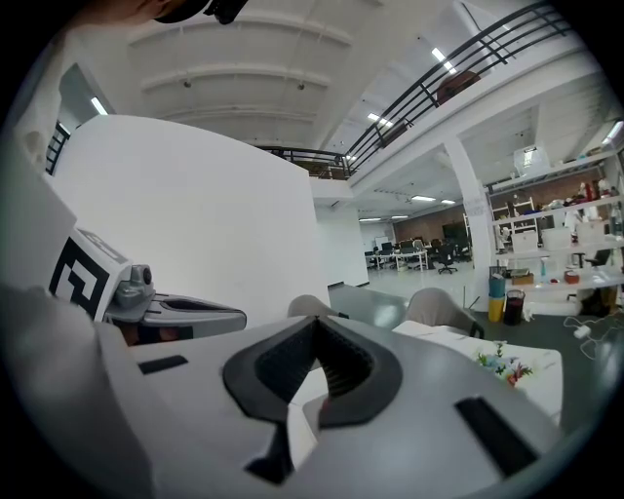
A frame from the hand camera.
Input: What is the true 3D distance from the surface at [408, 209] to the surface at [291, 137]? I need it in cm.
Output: about 578.2 cm
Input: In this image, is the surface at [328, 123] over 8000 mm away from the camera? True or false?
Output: false
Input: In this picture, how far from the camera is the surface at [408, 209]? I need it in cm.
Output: about 559.0 cm
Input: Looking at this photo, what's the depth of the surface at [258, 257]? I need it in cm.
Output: about 115.6 cm
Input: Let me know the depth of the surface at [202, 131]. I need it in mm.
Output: about 1075 mm
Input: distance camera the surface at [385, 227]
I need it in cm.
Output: about 625.8 cm
